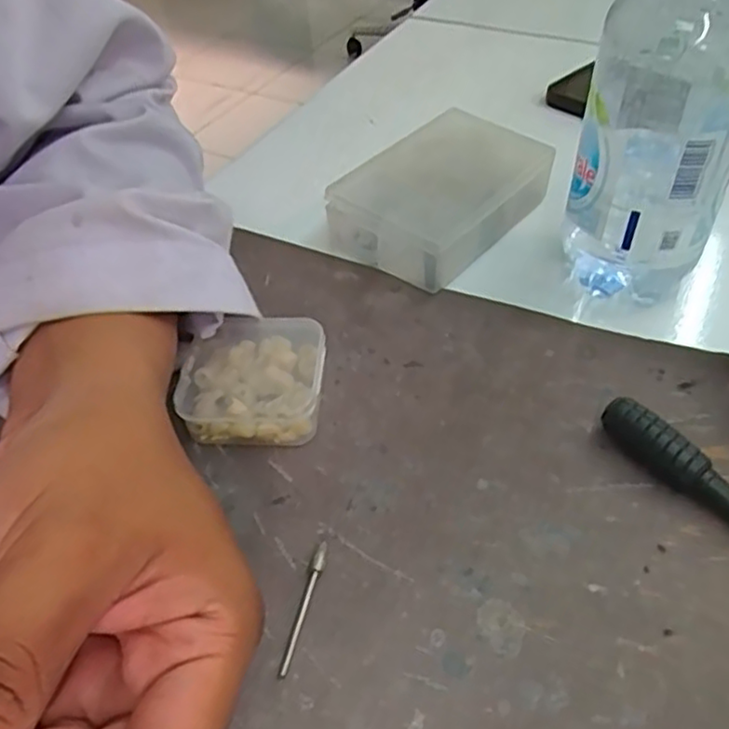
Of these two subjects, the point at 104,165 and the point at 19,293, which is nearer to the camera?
the point at 19,293

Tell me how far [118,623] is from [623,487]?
0.588 ft

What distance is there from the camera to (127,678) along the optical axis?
16.1 centimetres

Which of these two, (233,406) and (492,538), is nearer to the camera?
(492,538)

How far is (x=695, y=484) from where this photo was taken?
23.5 cm

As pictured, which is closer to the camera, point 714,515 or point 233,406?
point 714,515

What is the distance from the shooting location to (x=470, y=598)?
21.9 cm

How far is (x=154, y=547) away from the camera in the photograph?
16.3cm

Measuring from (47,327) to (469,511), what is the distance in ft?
0.530

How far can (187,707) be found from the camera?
0.479ft

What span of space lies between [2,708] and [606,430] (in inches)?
8.50

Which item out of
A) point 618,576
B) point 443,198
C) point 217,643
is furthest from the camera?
point 443,198

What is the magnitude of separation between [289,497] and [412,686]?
3.22 inches

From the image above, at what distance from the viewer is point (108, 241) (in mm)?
233

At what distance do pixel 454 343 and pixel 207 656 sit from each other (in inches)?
7.35

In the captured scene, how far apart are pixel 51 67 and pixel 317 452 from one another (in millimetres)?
186

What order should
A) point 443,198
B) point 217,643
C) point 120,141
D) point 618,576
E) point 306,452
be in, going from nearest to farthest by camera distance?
1. point 217,643
2. point 618,576
3. point 306,452
4. point 120,141
5. point 443,198

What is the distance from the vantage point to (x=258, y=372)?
0.924 ft

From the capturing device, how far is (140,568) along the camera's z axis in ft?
0.528

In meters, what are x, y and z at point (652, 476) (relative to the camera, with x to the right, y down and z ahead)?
(0.110, 0.043, 0.249)

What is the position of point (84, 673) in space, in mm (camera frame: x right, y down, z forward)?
(-71, 79, 168)

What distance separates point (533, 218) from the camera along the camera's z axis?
38.7cm

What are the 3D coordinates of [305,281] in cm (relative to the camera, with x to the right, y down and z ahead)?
(-3.0, -4.3, 34.2)
